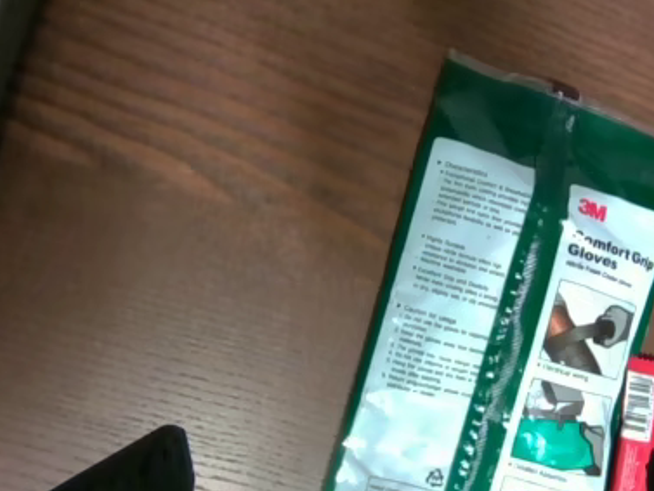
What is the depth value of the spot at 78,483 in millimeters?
76 millimetres
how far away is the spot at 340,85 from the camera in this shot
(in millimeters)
268 millimetres
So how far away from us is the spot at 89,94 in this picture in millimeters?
266 millimetres
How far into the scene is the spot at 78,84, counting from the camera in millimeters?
266 millimetres
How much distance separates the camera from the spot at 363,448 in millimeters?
258 millimetres
